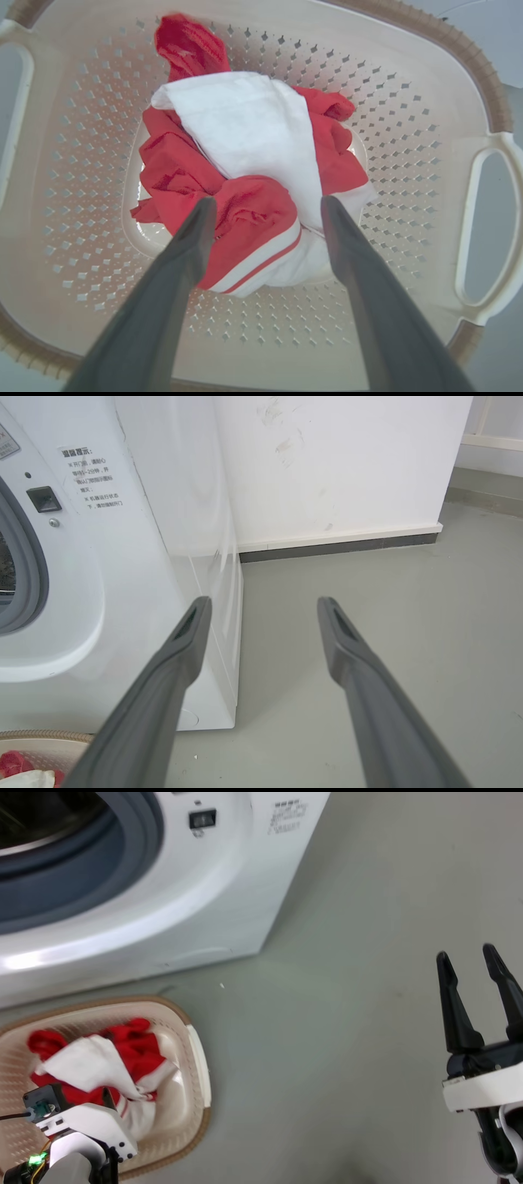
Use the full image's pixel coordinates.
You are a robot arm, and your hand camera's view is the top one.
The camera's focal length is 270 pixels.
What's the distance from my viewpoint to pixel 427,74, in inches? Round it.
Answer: 7 in.
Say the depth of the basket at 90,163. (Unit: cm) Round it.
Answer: 21 cm.
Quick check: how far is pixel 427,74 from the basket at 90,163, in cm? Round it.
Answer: 26 cm.
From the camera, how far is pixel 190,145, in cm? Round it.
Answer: 20 cm.
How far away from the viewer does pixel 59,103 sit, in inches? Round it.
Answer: 7 in.
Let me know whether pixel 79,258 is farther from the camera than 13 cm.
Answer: Yes.
